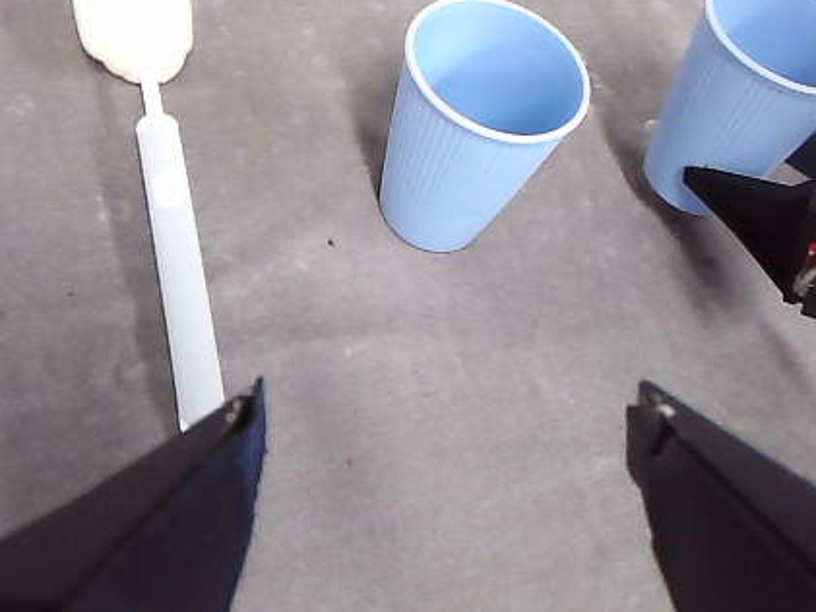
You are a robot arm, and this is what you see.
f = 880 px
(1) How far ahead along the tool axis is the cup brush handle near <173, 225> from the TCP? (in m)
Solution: 0.260 metres
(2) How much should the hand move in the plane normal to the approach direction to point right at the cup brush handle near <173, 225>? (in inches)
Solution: Left by 4.8 inches, down by 2.4 inches
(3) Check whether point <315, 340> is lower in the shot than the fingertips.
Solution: No
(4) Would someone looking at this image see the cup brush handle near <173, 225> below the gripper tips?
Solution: No
